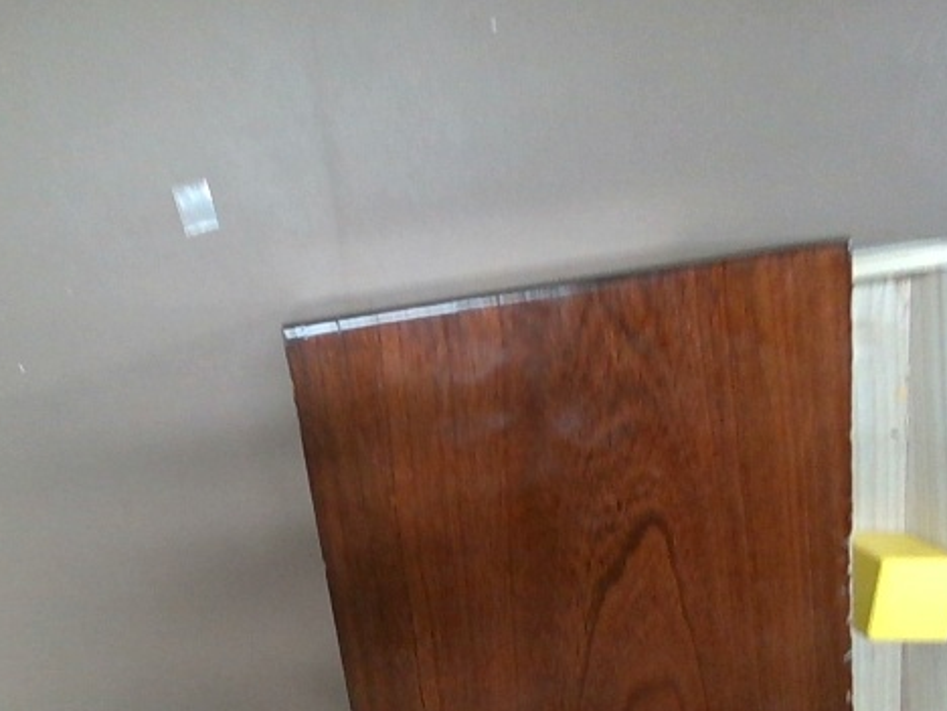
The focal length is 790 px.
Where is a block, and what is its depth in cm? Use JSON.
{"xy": [907, 588], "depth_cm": 43.4}
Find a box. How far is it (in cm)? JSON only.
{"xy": [601, 572], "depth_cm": 37.6}
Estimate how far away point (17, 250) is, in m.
0.528
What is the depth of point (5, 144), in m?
0.511
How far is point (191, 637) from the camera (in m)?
0.600
